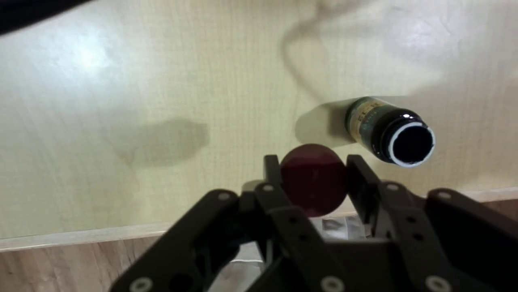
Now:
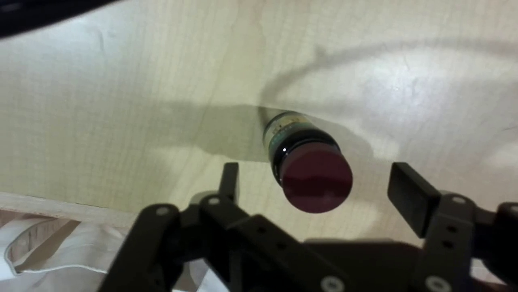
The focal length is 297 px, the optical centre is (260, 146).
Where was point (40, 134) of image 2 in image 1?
[178, 174]
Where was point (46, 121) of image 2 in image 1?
[180, 163]
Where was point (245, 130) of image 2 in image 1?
[328, 124]
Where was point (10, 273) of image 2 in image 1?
hidden
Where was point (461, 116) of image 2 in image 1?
[511, 55]
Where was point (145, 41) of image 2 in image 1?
[236, 81]
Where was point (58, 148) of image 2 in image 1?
[193, 180]
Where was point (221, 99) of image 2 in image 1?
[303, 106]
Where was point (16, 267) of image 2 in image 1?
hidden
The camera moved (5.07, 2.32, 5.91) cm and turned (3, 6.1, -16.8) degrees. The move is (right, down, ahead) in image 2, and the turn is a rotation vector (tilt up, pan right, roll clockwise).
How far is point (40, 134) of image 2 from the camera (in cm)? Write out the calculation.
Same point in image 1: (178, 174)
Lens distortion: small
Without the rotation = (178, 174) rotated by (-3, -6.1, 16.8) degrees = (136, 160)
Disparity in x = 136 − 40 = 96 px
Pixels from centre = 136 − 260 = -124 px
Depth = (focal length × move right − pixels from centre × move ahead) / disparity = (297 × 5.07 − (-124) × 5.91) / 96 = (1505.79 − (-732.84)) / 96 = 2238.63 / 96 = 23.3 cm
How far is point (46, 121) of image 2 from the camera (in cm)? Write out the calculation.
Same point in image 1: (180, 163)
Lens distortion: small
Without the rotation = (180, 163) rotated by (-3, -6.1, 16.8) degrees = (141, 150)
Disparity in x = 141 − 46 = 95 px
Pixels from centre = 141 − 260 = -119 px
Depth = (focal length × move right − pixels from centre × move ahead) / disparity = (297 × 5.07 − (-119) × 5.91) / 95 = (1505.79 − (-703.29)) / 95 = 2209.08 / 95 = 23.3 cm
